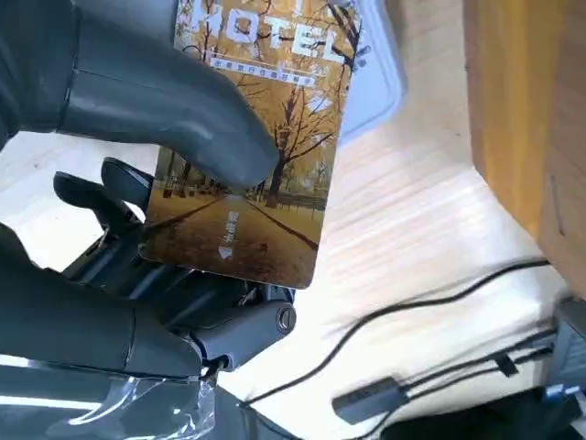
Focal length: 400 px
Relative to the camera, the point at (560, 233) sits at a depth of 16.5 centimetres.
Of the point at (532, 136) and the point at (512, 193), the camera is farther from the point at (512, 193).
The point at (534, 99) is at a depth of 14.5 centimetres.
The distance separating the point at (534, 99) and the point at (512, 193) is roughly 6.4 centimetres.
